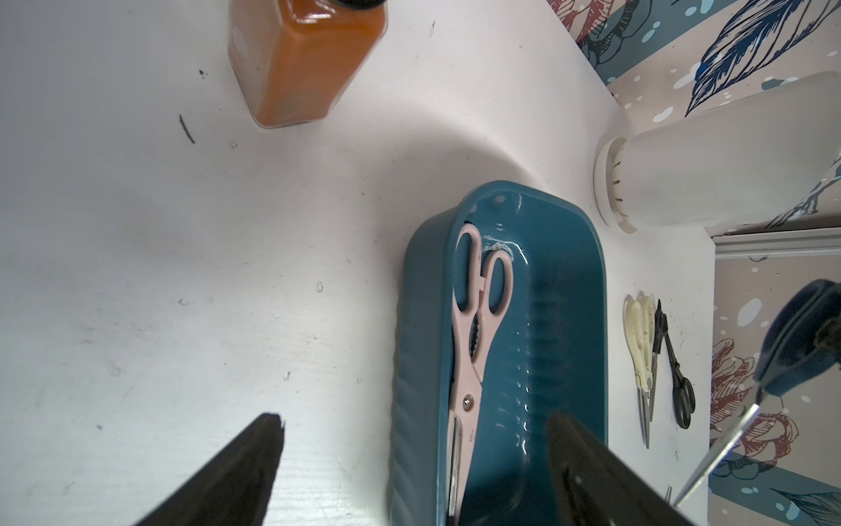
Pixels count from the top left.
(1) What left-right and up-down translation of the end effector aligns it with the orange spice jar, leaving depth alone in cm? Format: JSON Count left and up as positive.
Solution: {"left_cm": 4.0, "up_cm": 10.3}
(2) How deep is the orange spice jar relative to the fingertips, in the gripper's pointing direction in cm? Format: JSON
Solution: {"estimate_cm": 5.9}
